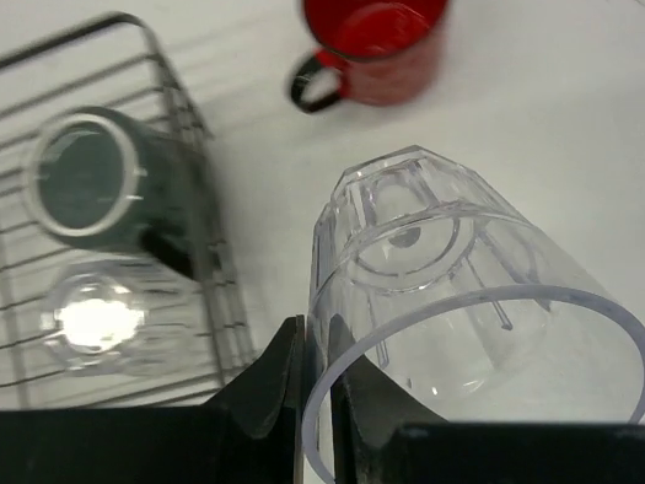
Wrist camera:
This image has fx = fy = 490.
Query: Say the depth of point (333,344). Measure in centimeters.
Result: 11.5 centimeters
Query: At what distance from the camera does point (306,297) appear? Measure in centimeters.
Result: 35.0 centimeters
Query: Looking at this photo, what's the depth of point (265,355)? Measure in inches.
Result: 4.4 inches
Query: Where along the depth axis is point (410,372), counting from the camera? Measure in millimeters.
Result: 162 millimeters
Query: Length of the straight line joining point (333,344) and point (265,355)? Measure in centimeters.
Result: 1.6 centimeters
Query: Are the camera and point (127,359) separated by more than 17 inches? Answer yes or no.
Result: no
